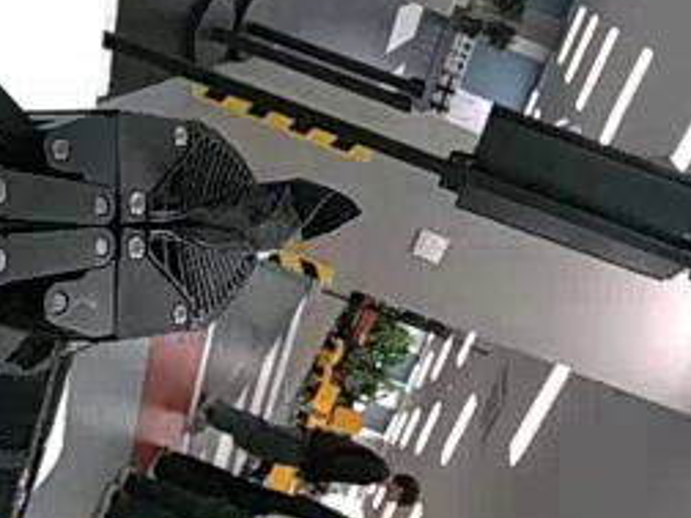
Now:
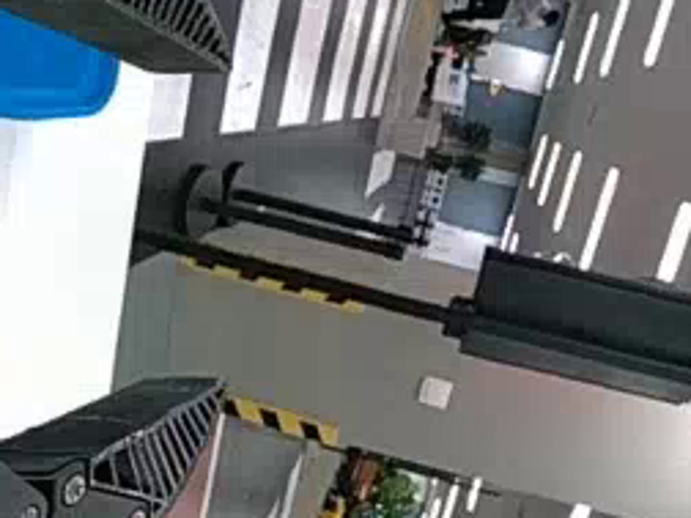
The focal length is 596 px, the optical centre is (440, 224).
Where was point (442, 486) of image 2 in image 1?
[437, 341]
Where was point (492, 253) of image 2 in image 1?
[498, 110]
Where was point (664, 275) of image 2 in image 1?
[678, 162]
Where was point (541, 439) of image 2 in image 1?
[527, 301]
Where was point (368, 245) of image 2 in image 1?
[380, 95]
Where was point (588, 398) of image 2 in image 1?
[577, 268]
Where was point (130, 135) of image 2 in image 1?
out of view
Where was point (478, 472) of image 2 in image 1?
[471, 328]
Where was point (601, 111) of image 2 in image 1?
out of view
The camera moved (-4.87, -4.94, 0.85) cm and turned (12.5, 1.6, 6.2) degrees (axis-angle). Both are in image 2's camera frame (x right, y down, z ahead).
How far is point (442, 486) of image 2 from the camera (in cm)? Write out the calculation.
In image 1: (437, 341)
Lens distortion: small
With the camera's turn undone = (437, 341) rotated by (-12.5, -1.6, -6.2) degrees = (440, 485)
Parallax in x = 440 - 442 = -2 px, too small to triangulate
Depth ≈ 915.9 cm
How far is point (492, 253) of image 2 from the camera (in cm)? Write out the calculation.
In image 1: (498, 110)
Lens distortion: small
With the camera's turn undone = (498, 110) rotated by (-12.5, -1.6, -6.2) degrees = (475, 237)
Parallax in x = 475 - 492 = -17 px
Pixels from centre = 475 - 440 = 35 px
Depth = (focal length · move right - pixels from centre · move ahead) / parallax = (596 · (-4.87) - 35 · 0.85) / (-17) = (-2902.52 - 29.75) / (-17) = -2932.27 / (-17) = 172.5 cm
